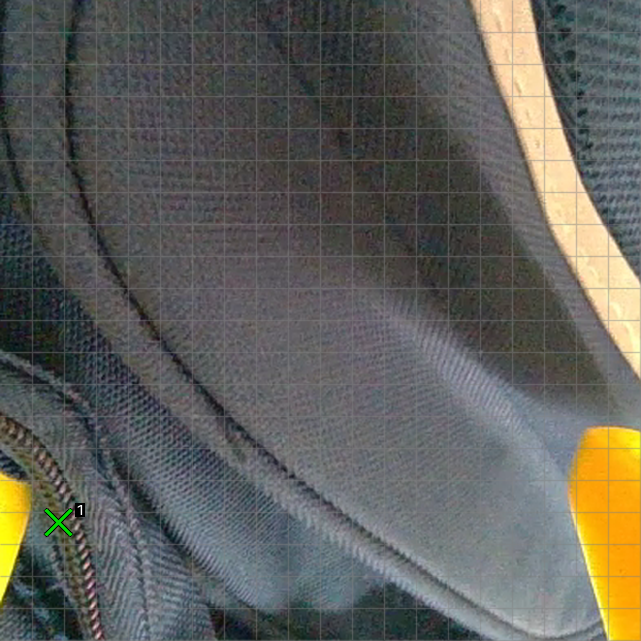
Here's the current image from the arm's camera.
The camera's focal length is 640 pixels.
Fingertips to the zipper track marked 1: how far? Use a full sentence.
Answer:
The straight-line distance between the gripper tips and the zipper track marked 1 is 0.035 meters.
